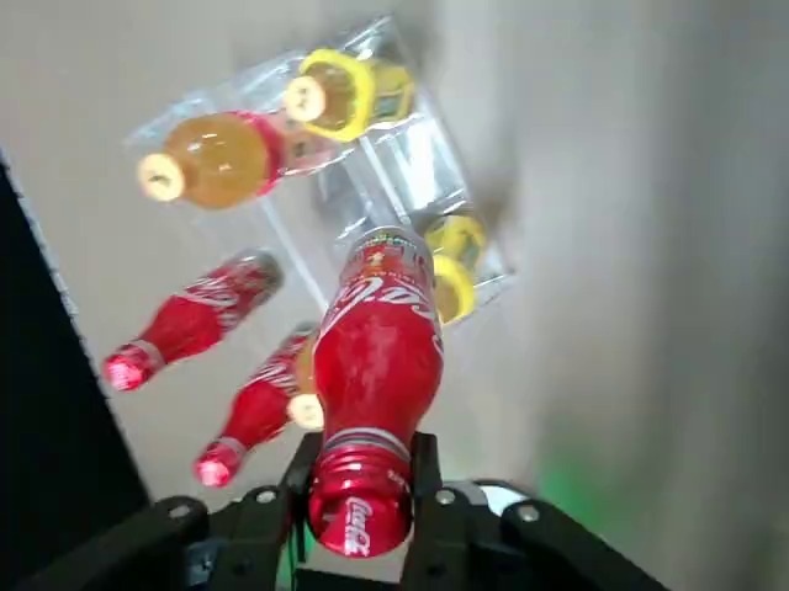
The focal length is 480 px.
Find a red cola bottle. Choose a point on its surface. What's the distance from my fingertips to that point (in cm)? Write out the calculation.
Where the fingertips would meet: at (371, 457), depth ~ 15.6 cm
Red cola bottle: at (379, 357), depth ~ 16.6 cm
Ahead = object depth - fingertip depth = 16.6 - 15.6 = 1.0 cm
Right of the fingertips ~ 0.2 cm
Down from the fingertips ~ -3.1 cm
Total distance = sqrt(ahead**2 + right**2 + down**2) = sqrt(1.0**2 + 0.2**2 + (-3.1)**2) = 3.3 cm
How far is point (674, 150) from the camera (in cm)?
47.2
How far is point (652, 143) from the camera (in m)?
0.474
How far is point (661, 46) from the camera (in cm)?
44.0
